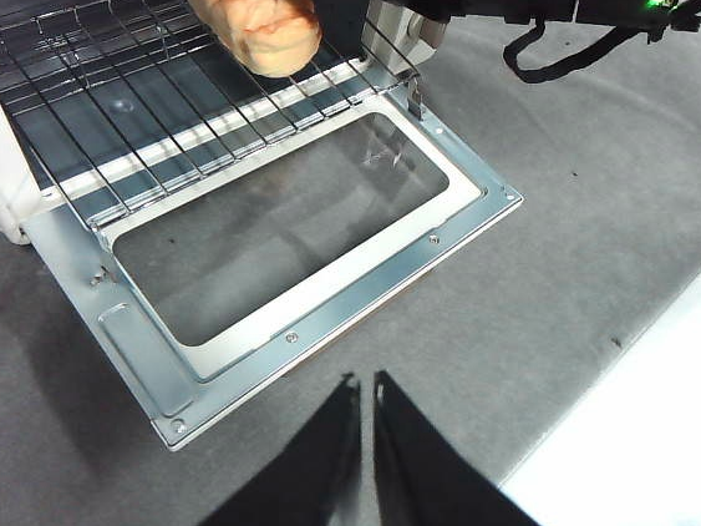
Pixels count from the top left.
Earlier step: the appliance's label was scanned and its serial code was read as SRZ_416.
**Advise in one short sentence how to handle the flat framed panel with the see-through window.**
Move it gently by its outer edge and avoid pressing on the window or leaning weight on it.

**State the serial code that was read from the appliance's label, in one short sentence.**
The serial code was SRZ_416.

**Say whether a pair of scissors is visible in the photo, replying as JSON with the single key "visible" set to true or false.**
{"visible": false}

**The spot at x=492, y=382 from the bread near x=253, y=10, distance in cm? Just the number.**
27.7

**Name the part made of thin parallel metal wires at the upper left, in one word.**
Rack

